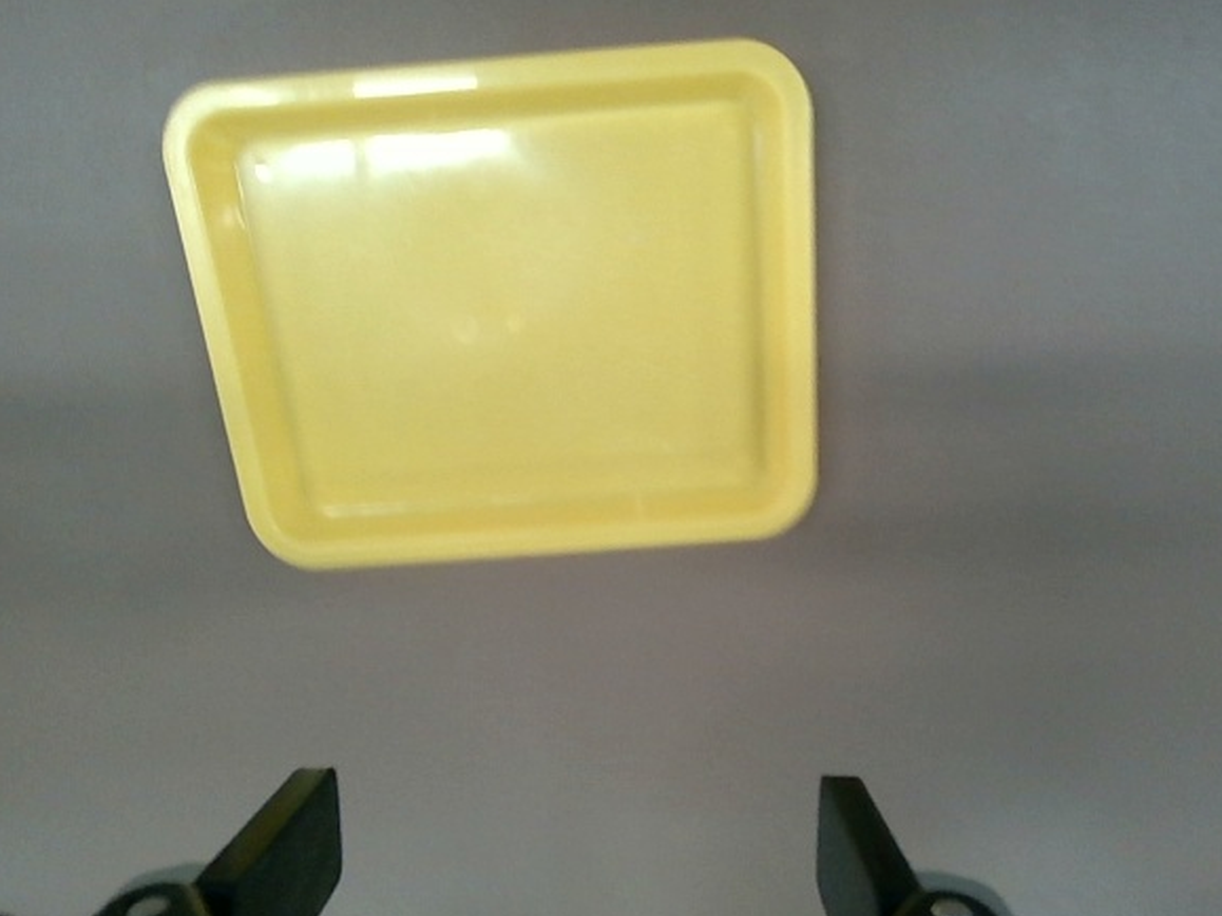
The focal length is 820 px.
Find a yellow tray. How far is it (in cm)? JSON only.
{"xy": [505, 290], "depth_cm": 46.6}
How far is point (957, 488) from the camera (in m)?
0.501
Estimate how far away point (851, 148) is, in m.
0.443
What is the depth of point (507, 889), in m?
0.596
